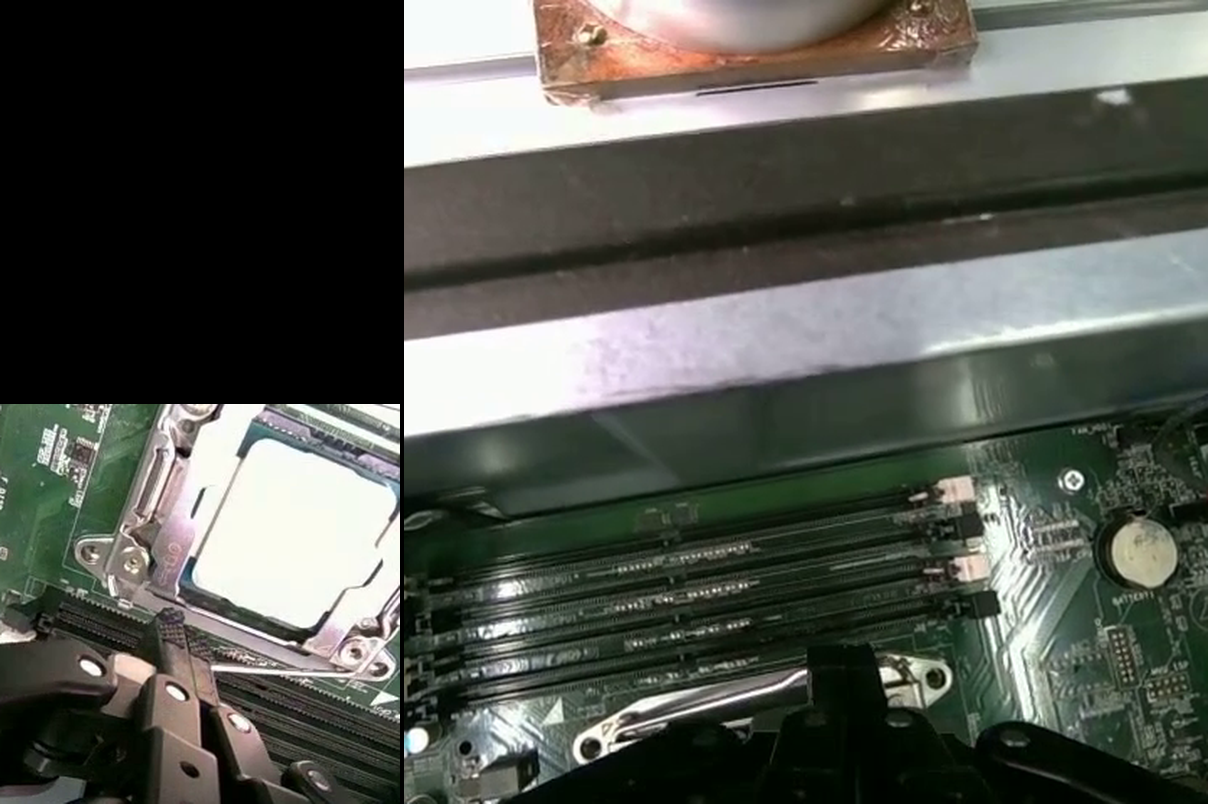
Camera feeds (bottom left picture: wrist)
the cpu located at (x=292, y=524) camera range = 14.4 centimeters
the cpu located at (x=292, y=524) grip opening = 4.3 centimeters
